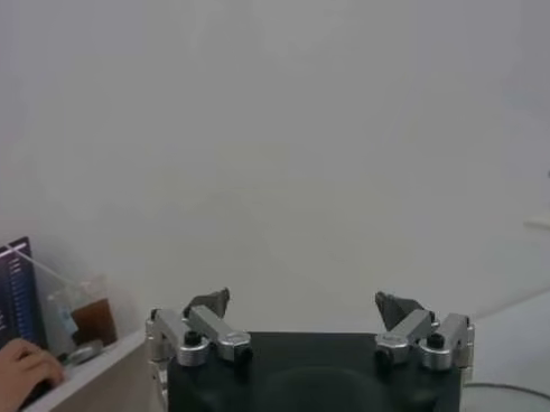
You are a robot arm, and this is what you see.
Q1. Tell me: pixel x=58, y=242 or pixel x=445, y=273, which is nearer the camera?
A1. Pixel x=445, y=273.

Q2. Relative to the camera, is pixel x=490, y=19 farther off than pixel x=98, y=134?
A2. No.

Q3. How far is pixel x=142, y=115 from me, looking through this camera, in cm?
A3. 69.1 cm.

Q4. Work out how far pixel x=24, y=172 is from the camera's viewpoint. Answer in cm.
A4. 73.9 cm.

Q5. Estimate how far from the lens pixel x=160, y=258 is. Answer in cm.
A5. 70.5 cm.

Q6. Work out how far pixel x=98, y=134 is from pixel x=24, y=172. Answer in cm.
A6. 17.6 cm.

